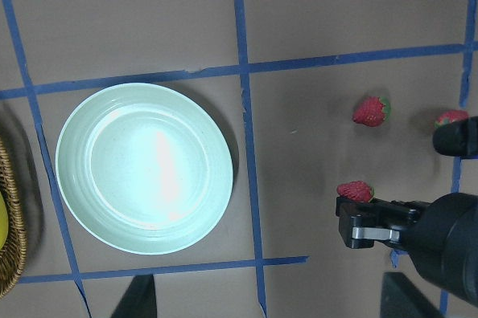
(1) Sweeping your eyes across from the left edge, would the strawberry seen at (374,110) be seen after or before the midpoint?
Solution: after
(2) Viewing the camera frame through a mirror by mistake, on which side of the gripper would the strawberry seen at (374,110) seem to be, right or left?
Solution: left
